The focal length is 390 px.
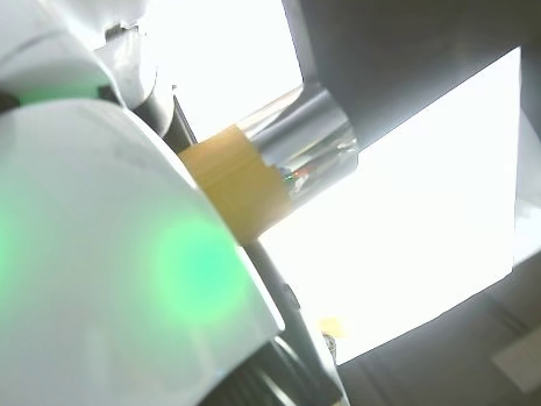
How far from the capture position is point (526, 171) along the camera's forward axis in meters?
0.593

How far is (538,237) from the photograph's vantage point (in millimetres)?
654

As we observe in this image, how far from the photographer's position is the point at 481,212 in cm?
60.4

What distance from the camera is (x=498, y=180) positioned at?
0.579 meters

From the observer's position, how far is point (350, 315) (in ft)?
2.161
